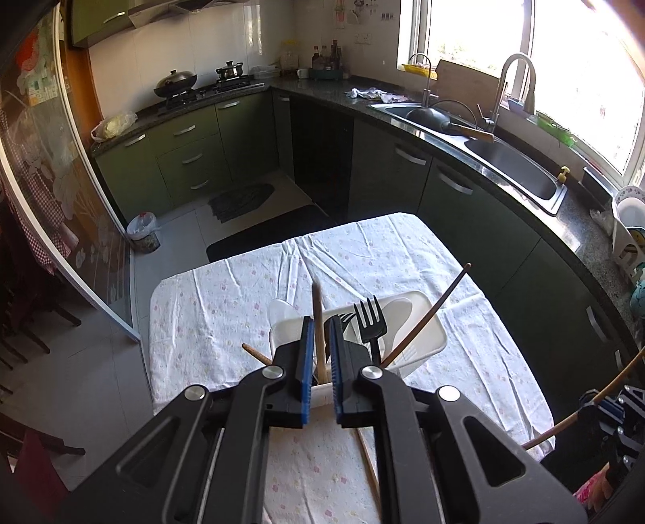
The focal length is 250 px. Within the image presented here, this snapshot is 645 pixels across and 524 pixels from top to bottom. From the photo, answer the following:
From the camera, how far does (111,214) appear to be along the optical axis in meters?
1.171

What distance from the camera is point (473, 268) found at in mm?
691

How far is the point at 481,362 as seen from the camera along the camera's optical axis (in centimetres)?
31.0

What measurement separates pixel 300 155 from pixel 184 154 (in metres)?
0.779

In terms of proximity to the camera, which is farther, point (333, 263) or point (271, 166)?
point (271, 166)

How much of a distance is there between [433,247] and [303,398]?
464mm

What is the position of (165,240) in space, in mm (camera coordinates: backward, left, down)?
(-1499, 1087, -170)

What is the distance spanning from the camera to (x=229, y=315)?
1.229 ft

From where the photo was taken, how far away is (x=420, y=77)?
3.241 ft

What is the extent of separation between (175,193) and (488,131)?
6.153 ft

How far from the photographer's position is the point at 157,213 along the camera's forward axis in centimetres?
151.7

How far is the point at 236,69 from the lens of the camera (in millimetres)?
1291

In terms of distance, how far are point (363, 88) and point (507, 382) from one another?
4.844 feet

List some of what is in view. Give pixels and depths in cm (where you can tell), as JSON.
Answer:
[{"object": "sink", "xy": [512, 165], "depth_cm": 71.5}, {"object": "loose chopstick", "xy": [369, 467], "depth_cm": 23.0}, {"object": "white utensil holder", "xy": [419, 338]}, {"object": "wooden chopstick", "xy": [318, 322]}, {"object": "white floral cloth", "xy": [383, 258], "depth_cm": 44.8}]

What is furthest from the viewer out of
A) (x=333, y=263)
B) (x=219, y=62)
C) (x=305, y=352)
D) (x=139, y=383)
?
(x=219, y=62)

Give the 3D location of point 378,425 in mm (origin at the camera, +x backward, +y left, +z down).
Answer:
(-60, -17, 47)

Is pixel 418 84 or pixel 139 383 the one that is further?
pixel 418 84

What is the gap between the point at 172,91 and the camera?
1.121 metres
